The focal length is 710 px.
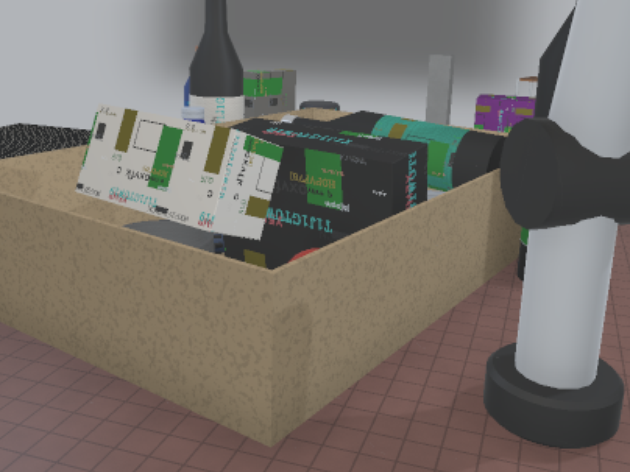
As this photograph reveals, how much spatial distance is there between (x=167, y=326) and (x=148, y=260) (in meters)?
0.05

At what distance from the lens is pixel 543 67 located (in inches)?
26.91

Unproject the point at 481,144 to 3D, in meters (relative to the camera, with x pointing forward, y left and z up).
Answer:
(0.765, -0.182, 0.101)

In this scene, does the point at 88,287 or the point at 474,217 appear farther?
the point at 474,217

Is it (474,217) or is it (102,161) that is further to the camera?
(474,217)

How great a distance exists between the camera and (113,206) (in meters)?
0.82

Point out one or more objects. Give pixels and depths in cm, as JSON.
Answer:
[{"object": "box", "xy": [180, 170], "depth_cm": 58.0}]

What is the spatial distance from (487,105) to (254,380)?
64.8 cm

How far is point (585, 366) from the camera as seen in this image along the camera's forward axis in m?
0.47

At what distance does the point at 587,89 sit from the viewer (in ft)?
1.33

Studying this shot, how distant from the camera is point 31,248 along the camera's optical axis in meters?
0.57

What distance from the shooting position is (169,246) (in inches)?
18.76

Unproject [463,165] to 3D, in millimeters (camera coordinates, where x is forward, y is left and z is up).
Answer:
(768, -164, 77)

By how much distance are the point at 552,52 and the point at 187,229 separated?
389 mm

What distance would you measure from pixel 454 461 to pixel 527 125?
219 millimetres

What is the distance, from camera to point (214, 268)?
456mm

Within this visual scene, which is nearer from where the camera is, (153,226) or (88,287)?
(88,287)

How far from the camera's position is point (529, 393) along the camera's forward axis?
0.47 m
